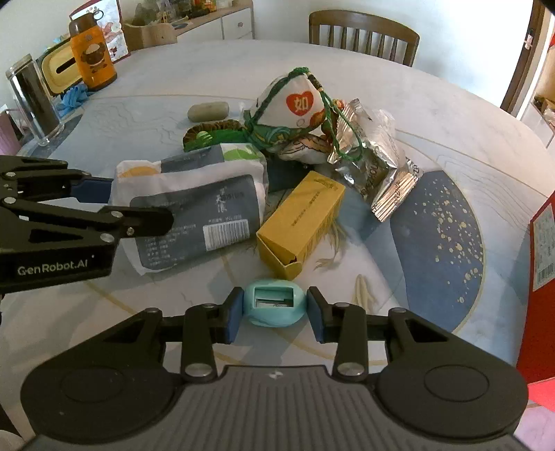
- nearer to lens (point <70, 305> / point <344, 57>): point <70, 305>
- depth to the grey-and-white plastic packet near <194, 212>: 0.17 metres
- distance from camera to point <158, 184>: 0.15 metres
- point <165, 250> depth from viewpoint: 0.17 metres
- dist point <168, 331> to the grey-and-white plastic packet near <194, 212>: 0.10 metres
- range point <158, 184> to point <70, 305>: 0.14 metres
